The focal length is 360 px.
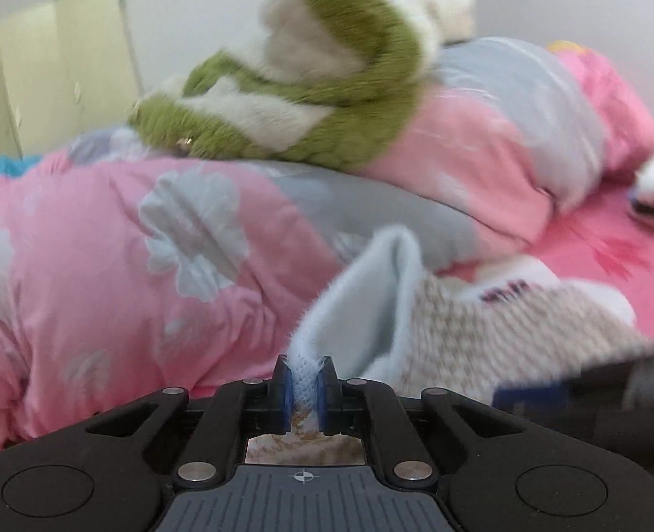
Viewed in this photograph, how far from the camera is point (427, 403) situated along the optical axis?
0.089m

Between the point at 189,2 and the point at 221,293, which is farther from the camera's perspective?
the point at 189,2

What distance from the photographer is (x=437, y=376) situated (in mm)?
217

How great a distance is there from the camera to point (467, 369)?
233mm

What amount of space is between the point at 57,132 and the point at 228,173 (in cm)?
166.9

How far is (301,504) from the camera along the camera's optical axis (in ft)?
0.170

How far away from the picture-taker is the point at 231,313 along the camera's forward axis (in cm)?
27.0

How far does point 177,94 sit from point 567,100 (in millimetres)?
466

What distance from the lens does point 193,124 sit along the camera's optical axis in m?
0.284

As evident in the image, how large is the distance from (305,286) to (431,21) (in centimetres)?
34.8

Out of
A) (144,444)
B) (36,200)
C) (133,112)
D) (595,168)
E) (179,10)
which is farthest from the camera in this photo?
(179,10)

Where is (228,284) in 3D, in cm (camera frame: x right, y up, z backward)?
(-7.6, -1.4, -27.5)

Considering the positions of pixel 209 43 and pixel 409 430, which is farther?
pixel 209 43

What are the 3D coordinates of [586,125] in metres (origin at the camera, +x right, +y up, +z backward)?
(0.373, 0.202, -0.395)

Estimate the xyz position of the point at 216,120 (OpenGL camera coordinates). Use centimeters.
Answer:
(-8.9, 12.0, -27.4)

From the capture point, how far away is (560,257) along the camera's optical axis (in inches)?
14.75

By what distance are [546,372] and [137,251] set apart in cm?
31.2

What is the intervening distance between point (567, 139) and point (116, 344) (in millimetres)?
520

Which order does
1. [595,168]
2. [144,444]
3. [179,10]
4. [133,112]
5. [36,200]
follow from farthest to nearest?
[179,10], [595,168], [133,112], [36,200], [144,444]

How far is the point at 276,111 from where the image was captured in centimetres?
26.8

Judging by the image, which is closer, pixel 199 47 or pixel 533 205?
pixel 533 205

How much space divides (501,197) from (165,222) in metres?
0.319

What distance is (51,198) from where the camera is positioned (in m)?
0.228
